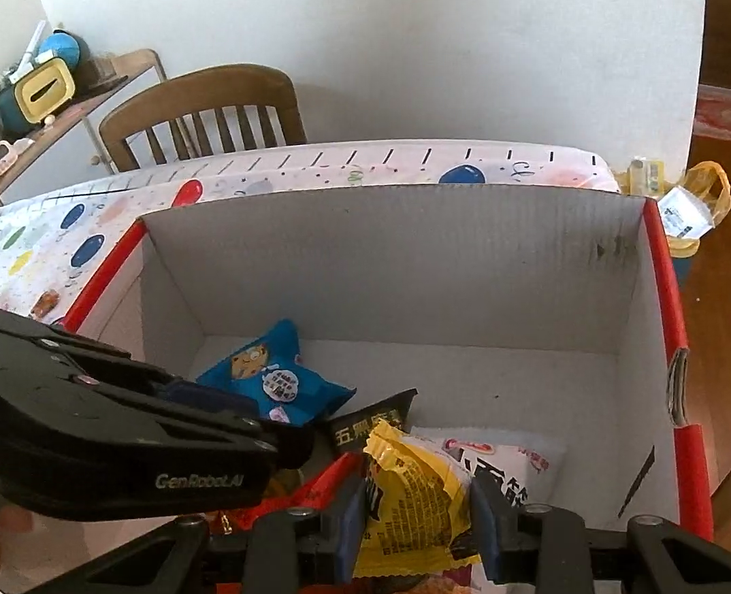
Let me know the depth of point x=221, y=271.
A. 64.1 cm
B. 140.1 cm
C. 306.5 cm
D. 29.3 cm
D
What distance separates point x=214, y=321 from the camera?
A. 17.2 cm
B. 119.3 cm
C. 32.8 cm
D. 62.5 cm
C
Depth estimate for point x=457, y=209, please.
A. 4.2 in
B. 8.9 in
B
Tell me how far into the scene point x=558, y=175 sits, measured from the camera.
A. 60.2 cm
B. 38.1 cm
B
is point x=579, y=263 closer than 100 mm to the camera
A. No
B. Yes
A
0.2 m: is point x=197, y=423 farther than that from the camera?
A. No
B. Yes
A
